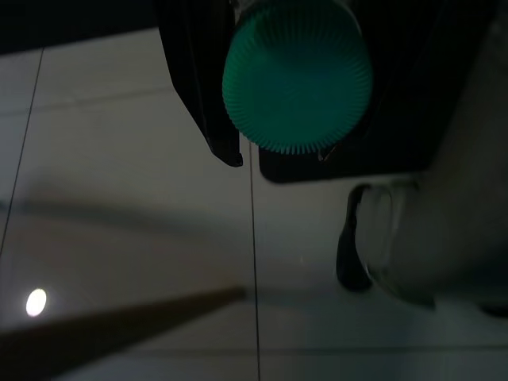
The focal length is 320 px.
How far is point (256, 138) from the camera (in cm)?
7.9
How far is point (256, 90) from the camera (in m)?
0.071
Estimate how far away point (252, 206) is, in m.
0.639
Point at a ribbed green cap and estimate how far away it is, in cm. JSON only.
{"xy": [298, 75], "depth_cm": 6.9}
